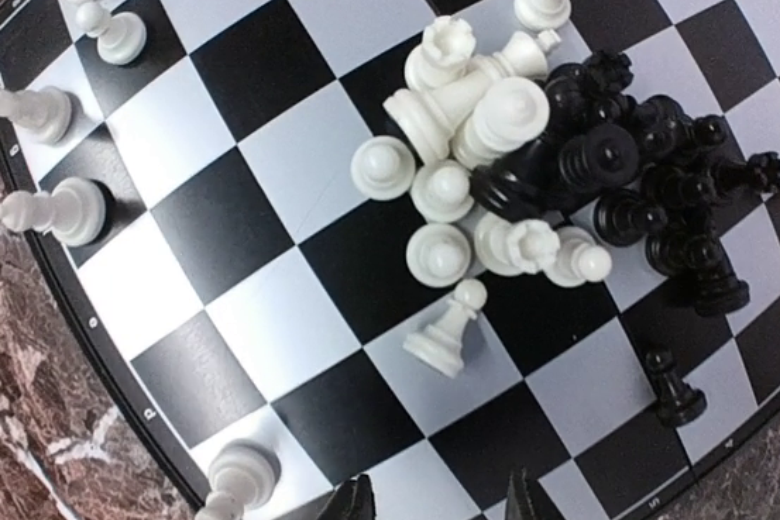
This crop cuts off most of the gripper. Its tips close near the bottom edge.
**Question:** need to line up on the board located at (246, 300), how much each way
(A) 5 centimeters right, 2 centimeters up
(B) 5 centimeters right, 2 centimeters down
(C) 5 centimeters left, 2 centimeters up
(D) 5 centimeters left, 2 centimeters down
**Answer:** C

**Question:** Report fingertip-to-white pawn located at (437, 345) range.
(A) 2 centimeters
(B) 8 centimeters
(C) 4 centimeters
**Answer:** C

**Question:** How far in front of the end effector tip, along its axis, is the board?
(A) 4 centimeters
(B) 3 centimeters
**Answer:** A

